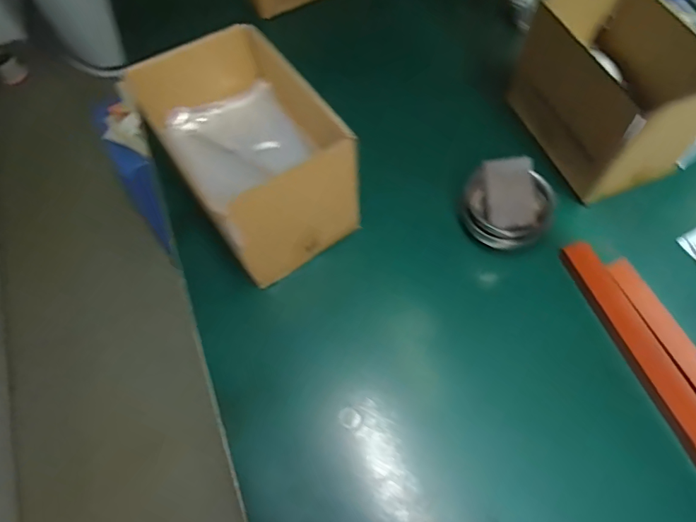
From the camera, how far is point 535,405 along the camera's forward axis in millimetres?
719

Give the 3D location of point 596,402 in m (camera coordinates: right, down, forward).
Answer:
(0.389, 0.222, 0.655)

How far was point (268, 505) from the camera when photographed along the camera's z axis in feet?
2.40

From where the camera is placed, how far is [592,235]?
69.1 cm

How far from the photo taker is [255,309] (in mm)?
712

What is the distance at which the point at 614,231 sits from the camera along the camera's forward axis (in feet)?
2.25

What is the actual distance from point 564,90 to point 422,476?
67.7cm

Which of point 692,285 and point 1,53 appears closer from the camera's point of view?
point 692,285

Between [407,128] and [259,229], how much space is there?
0.66 m

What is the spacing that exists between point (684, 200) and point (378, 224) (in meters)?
0.50

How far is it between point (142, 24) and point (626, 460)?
54.41 inches

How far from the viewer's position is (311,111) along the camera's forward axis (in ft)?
1.85

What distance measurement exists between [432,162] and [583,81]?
1.675ft

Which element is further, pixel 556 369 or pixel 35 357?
pixel 35 357

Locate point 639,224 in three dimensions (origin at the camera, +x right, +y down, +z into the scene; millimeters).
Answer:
(468, -59, 678)

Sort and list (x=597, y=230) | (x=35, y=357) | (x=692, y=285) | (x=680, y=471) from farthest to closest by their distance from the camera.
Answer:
(x=35, y=357), (x=597, y=230), (x=692, y=285), (x=680, y=471)

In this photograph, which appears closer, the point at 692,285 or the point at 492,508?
the point at 692,285

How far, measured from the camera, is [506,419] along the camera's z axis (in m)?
0.74

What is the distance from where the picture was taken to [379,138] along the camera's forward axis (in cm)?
112.0

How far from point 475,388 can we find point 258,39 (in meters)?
0.64

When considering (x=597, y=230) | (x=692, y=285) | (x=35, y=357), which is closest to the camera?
(x=692, y=285)

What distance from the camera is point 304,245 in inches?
24.83

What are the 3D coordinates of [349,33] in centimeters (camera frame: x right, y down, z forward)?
(0.9, -50.7, 103.9)
